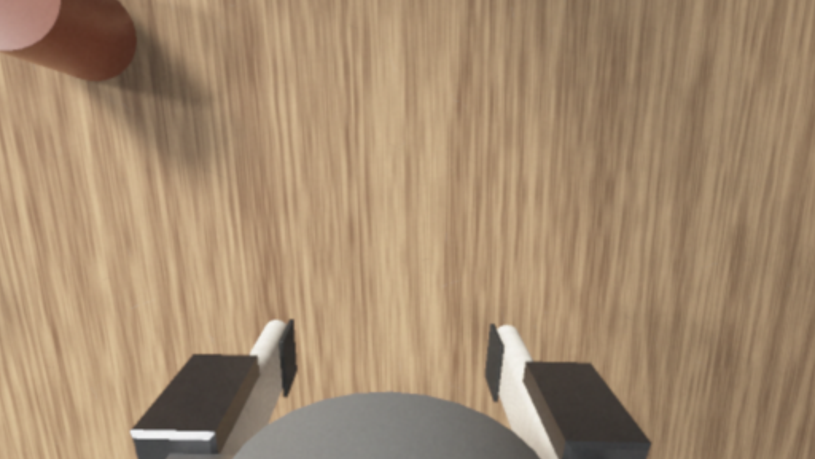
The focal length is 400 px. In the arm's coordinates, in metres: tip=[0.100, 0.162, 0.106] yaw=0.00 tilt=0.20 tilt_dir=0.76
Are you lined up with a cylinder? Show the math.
Cylinder: pixel (32, 11)
Spot straight below the gripper: (368, 271)
Gap right in the image ≈ -0.134 m
Gap up in the image ≈ 0.120 m
Image right, in the arm's axes = (cos(yaw), sin(yaw)) = (cos(0.00), sin(0.00)) = (1.000, 0.000)
Image up, in the arm's axes = (-sin(yaw), cos(yaw)) = (0.000, 1.000)
Move = gap right · image right + gap up · image up = -0.134 · (1.000, 0.000) + 0.120 · (0.000, 1.000) = (-0.134, 0.120) m
Goal = tip + move = (0.100, 0.162) + (-0.134, 0.120) = (-0.034, 0.282) m
Length of the move = √((-0.134)² + 0.120²) = 0.180 m
Lined up (within 0.02 m)? 0.180 ≥ 0.02, so no
